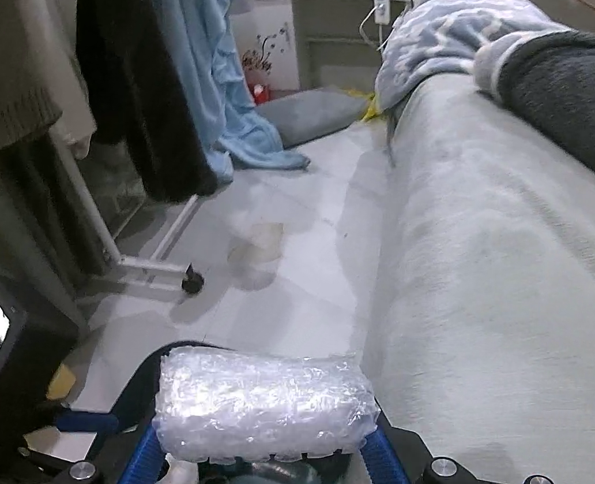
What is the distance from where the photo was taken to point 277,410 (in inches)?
3.47

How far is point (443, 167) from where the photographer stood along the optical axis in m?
0.317

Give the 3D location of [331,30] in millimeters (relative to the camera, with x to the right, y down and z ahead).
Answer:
(184, -1022, 1479)

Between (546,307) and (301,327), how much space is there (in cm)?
55.4

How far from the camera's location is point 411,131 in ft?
1.667

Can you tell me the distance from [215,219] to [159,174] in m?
0.464

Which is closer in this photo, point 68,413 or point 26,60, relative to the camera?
point 68,413

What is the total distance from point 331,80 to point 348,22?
1.134ft

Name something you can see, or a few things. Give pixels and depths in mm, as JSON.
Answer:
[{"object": "pale grey bed", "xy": [523, 321], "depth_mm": 158}]

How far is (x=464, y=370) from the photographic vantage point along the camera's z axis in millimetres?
156

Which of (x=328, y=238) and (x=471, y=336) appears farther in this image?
(x=328, y=238)

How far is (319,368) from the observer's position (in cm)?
10.3

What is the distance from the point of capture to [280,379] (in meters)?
0.097

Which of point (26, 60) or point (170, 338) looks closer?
point (26, 60)

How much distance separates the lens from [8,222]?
439mm

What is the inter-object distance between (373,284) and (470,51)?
0.526m

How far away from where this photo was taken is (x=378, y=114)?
139.0cm

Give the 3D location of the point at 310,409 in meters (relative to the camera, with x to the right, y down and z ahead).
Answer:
(0.004, 0.045, 0.089)
